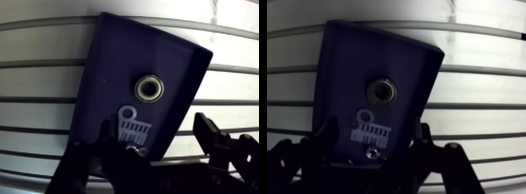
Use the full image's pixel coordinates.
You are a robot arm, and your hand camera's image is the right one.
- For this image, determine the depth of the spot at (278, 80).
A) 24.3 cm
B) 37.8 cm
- A
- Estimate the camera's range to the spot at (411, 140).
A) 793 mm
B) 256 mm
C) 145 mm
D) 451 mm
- B
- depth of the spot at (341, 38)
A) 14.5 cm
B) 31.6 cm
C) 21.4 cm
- C
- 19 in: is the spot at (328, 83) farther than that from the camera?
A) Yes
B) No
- B
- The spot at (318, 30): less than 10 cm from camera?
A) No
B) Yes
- A
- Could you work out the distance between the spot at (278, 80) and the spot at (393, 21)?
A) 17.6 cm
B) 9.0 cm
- A
